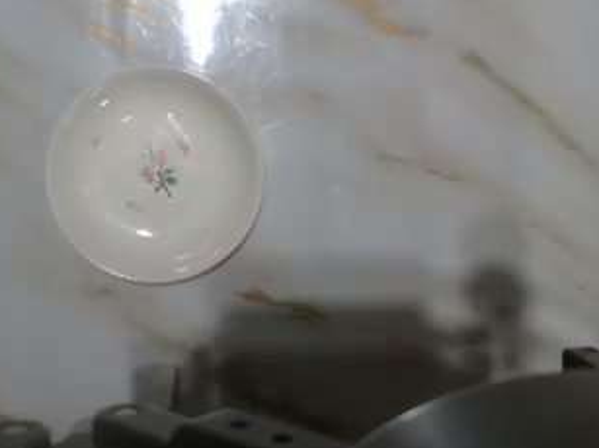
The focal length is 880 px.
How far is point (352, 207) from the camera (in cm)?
42.8
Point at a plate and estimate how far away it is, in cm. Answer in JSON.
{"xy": [153, 154], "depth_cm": 42.7}
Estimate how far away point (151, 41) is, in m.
0.43
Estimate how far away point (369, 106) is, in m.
0.43
